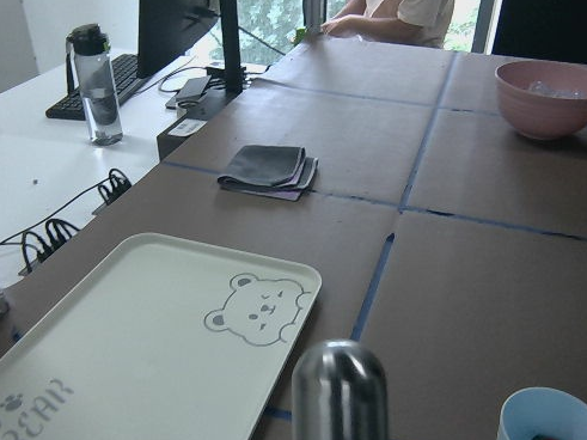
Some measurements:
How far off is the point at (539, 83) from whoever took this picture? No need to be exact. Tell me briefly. 1070 mm, roughly.
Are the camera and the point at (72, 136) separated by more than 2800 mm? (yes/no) No
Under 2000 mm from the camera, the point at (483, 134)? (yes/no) Yes
